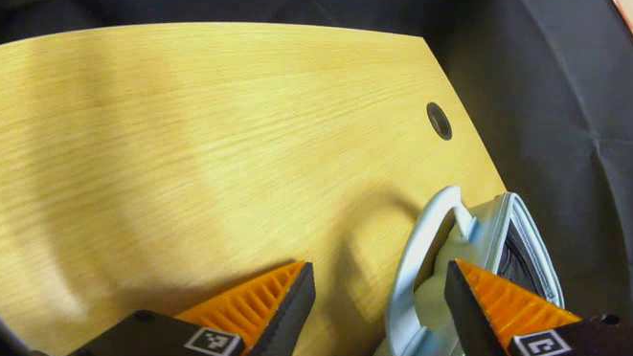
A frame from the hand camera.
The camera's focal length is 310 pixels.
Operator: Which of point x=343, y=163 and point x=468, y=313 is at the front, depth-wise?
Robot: point x=468, y=313
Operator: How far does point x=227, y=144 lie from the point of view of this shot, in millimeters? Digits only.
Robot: 147
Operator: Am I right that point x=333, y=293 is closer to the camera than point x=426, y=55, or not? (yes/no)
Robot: yes
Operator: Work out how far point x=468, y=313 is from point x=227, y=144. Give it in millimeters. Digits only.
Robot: 135
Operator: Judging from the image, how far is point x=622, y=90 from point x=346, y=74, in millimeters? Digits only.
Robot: 429
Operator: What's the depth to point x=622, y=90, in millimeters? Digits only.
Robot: 265
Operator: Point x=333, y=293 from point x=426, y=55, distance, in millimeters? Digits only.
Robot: 421
